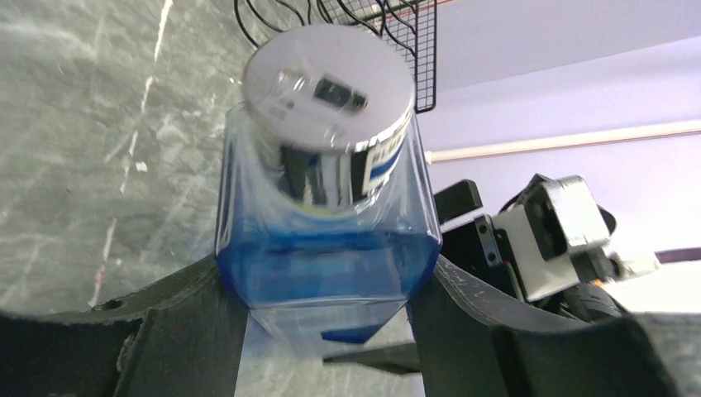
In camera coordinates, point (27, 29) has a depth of 17.9 cm.
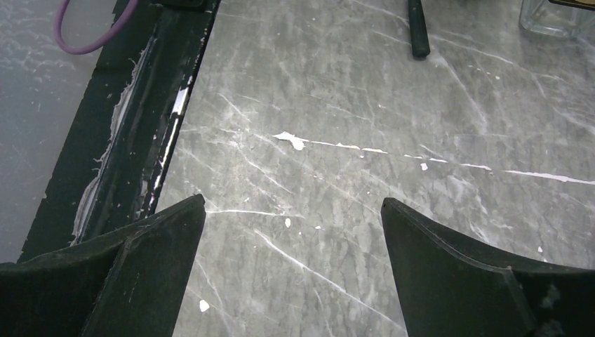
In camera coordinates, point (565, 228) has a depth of 27.2 cm.
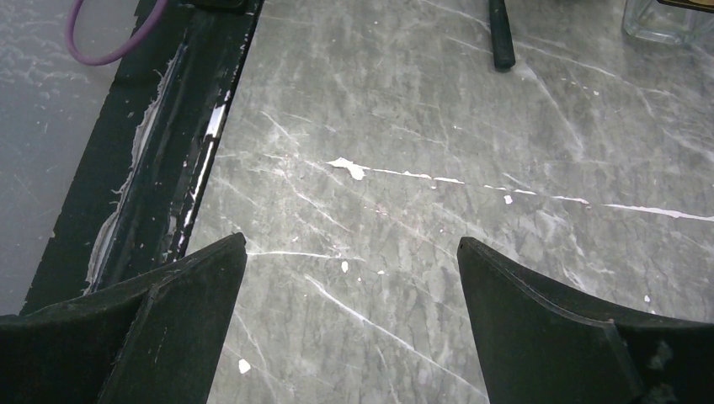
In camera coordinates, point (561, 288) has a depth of 9.1 cm.
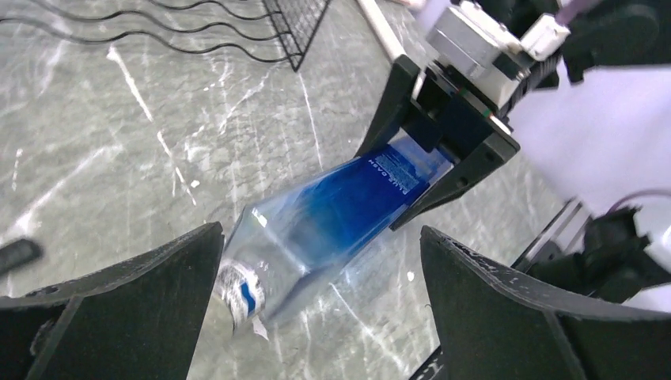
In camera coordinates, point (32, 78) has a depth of 29.2 cm.
